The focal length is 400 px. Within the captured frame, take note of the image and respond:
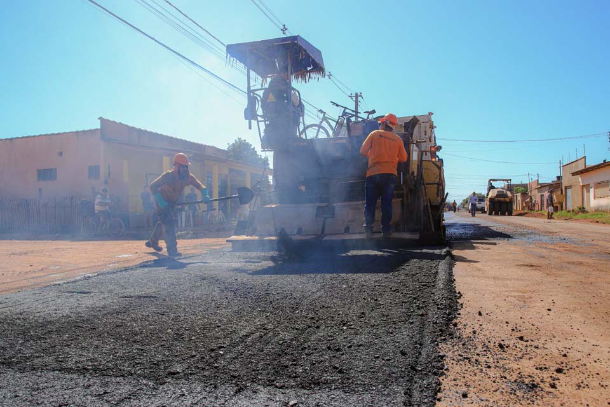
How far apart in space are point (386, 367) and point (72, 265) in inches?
209

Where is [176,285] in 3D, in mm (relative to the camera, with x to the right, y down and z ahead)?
(-1087, 695, 3340)

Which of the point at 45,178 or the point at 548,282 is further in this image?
the point at 45,178

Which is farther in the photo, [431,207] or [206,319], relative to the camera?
[431,207]

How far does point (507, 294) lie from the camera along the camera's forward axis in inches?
112

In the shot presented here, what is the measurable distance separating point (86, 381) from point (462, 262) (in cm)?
377

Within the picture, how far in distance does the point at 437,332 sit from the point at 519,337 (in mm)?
405

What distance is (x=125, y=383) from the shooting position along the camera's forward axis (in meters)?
1.58

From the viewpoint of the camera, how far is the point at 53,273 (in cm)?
483

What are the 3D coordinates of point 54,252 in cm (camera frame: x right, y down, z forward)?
(-476, 92, 751)

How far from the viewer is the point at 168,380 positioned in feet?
5.19

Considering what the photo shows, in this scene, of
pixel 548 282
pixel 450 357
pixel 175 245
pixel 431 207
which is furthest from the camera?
pixel 431 207

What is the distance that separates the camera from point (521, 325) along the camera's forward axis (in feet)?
7.07

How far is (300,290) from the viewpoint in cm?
297

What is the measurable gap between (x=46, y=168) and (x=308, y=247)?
1678 centimetres

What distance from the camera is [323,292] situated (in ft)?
9.46

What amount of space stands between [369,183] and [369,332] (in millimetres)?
3668

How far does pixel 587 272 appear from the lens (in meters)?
3.75

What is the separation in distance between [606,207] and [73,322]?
29.5 metres

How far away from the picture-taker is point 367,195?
552 centimetres

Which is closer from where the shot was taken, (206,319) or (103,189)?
(206,319)

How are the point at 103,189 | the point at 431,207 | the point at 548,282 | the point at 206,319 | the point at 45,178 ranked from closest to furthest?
the point at 206,319 → the point at 548,282 → the point at 431,207 → the point at 103,189 → the point at 45,178

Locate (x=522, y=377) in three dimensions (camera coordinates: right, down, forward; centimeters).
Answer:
(85, 68, 154)
